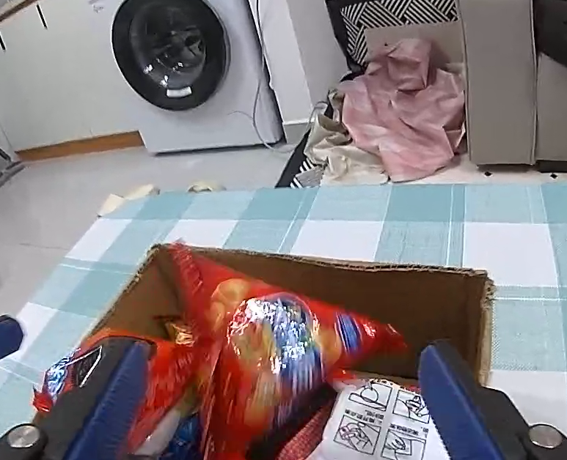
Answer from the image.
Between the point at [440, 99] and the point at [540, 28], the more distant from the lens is the point at [440, 99].
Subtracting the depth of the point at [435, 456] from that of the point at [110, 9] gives 157.9 cm.
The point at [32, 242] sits 180.1 cm from the camera.
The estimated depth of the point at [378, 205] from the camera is 46.3 cm.
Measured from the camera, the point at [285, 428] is 16.4 cm away.
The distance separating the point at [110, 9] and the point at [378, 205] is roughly 180.0 cm.
